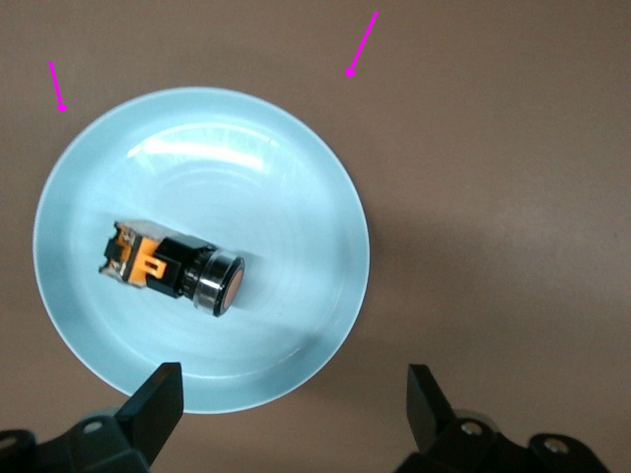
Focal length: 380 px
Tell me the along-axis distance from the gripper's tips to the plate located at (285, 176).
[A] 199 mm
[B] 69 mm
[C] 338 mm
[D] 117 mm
[B] 69 mm
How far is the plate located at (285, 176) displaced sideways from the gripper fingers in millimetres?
left by 9 mm
